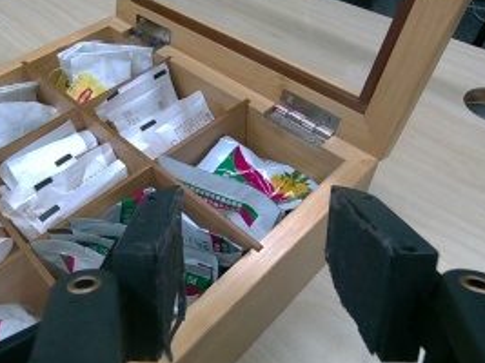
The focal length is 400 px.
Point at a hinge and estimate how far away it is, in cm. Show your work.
Location: (311, 122)
Endpoints: (276, 105), (331, 133)
Size in the image = sqrt((331 - 276)^2 + (133 - 105)^2) = 62 px
True size ≈ 3.6 cm
Depth = focal length * true size / size in the image = 400 * 3.6 / 62 = 23.2 cm
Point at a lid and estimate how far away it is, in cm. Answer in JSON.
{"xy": [327, 51], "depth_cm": 22.3}
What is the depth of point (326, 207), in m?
0.178
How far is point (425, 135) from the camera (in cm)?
31.5
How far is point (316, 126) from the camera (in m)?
0.214
